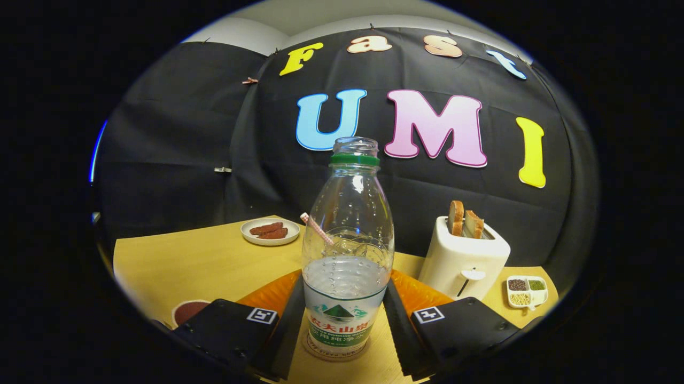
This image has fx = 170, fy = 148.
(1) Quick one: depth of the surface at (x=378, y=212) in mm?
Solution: 100 millimeters
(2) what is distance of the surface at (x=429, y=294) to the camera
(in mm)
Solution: 88 millimeters
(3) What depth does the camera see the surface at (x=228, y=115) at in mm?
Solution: 790 millimeters
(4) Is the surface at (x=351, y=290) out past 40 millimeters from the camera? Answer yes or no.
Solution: Yes
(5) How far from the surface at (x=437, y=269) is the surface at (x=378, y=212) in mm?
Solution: 182 millimeters
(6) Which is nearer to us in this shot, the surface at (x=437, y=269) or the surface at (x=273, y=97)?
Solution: The surface at (x=437, y=269)
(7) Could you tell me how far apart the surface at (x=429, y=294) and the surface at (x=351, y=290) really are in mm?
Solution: 52 millimeters
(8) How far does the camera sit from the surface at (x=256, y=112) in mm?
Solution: 853 millimeters
